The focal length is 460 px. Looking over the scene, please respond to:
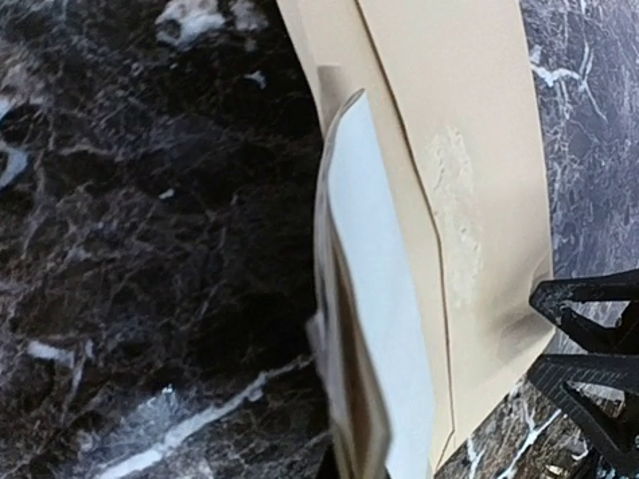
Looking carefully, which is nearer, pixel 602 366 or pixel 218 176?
pixel 218 176

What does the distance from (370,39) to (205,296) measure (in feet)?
0.27

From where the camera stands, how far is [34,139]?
0.08 m

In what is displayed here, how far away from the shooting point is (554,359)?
0.537 feet

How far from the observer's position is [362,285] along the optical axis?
0.10 metres

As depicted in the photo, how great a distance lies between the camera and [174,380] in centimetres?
11.0

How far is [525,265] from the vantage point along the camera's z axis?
0.651 feet

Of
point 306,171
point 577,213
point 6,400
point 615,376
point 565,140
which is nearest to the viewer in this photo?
point 6,400

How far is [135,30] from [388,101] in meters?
0.07

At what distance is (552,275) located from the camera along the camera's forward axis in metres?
0.22

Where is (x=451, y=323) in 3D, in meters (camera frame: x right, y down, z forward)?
(0.050, 0.033, 0.170)

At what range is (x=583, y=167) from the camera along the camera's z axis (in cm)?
22.8

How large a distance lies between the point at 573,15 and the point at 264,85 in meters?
0.19

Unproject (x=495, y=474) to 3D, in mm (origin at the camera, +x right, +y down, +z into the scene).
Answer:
(102, 140, 235)

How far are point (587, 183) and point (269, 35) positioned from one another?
0.21 meters

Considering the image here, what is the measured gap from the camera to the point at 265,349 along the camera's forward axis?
12.4 cm

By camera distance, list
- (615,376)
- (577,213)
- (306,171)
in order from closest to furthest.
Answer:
(306,171), (615,376), (577,213)

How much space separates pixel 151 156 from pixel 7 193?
3.3cm

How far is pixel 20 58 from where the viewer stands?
2.96 inches

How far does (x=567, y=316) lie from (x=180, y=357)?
0.18 meters

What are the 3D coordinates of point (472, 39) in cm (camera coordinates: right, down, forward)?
(5.4, -7.0, 14.7)

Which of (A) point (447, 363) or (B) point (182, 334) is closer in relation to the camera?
(B) point (182, 334)

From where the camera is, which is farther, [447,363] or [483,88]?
[447,363]
